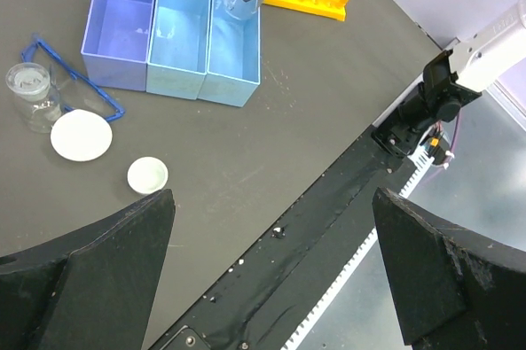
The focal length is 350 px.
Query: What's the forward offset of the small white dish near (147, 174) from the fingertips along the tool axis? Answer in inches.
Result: 6.6
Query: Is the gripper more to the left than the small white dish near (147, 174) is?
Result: No
